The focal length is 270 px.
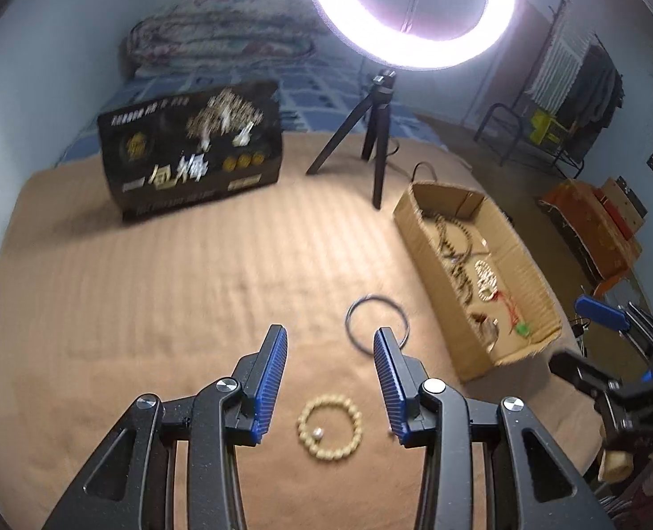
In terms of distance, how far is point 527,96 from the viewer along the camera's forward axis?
120.1cm

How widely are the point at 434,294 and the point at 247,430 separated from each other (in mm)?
280

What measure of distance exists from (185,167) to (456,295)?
340mm

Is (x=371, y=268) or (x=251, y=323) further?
(x=371, y=268)

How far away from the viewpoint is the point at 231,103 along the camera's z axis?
276mm

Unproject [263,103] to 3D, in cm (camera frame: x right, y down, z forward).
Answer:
(-8.1, -20.6, 30.0)

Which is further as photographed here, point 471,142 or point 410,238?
point 471,142

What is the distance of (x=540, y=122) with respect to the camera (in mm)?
1392

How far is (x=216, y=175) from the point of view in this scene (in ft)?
1.040

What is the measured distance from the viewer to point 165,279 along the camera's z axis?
0.265 m

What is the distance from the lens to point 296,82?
74.4 centimetres

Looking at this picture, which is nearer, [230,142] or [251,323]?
[251,323]

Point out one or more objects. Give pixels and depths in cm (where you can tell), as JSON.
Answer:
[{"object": "thin metal bangle", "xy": [377, 323]}, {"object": "ring light tripod", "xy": [374, 134]}, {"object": "tan blanket", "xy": [150, 295], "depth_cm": 24.9}, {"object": "small silver bead", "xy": [317, 434], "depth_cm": 20.6}, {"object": "black printed carton", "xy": [191, 149], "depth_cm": 28.3}]

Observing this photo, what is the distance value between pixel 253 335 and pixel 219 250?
0.369ft

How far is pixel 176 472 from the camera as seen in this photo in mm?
158

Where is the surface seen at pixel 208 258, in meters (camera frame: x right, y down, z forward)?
(-0.135, -0.008, 0.293)

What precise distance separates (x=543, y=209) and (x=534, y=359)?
1.552 m

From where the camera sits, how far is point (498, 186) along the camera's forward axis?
4.349ft
